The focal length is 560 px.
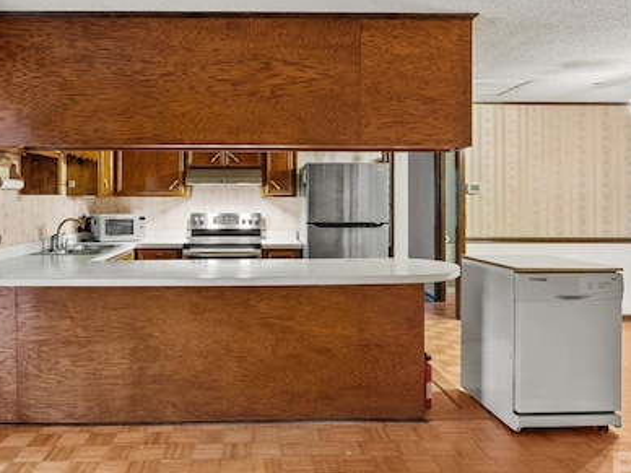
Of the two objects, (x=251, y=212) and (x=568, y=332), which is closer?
(x=568, y=332)

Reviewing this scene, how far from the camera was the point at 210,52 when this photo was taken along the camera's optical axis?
10.3 feet

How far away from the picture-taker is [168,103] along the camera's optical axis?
3141 millimetres

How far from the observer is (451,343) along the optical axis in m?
5.26

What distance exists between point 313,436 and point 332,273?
89 cm

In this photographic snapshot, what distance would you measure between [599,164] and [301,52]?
4357 millimetres

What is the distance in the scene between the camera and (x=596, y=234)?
6325mm

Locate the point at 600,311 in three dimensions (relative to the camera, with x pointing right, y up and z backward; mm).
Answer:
(1577, -408, -3362)

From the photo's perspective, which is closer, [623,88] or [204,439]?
[204,439]

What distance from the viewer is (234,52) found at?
3.16 meters

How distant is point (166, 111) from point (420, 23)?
5.11ft

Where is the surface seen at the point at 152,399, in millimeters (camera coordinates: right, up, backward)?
(-947, -933, -3242)

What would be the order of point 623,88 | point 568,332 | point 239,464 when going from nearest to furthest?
point 239,464, point 568,332, point 623,88

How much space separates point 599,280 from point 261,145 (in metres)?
2.04

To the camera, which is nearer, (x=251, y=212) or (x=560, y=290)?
(x=560, y=290)

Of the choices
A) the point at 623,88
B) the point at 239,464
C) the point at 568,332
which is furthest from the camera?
the point at 623,88

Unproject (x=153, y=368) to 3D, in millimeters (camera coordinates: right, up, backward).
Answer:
(-936, -754, -3225)

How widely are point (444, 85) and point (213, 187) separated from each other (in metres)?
3.25

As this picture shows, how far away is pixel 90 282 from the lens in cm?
291

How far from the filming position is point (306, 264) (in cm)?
365

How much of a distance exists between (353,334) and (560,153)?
3.99 m

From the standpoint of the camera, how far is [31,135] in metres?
3.09

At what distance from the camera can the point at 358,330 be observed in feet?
11.0
